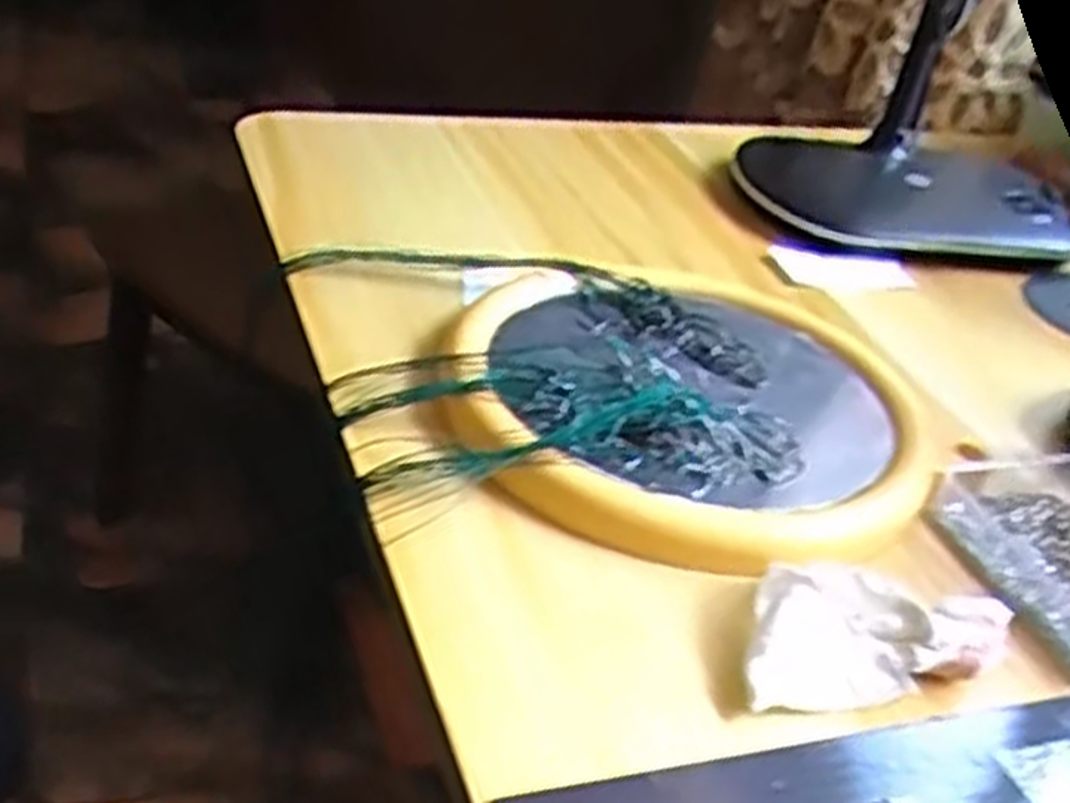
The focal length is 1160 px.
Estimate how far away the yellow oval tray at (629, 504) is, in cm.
43.2
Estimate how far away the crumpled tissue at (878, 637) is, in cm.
34.5
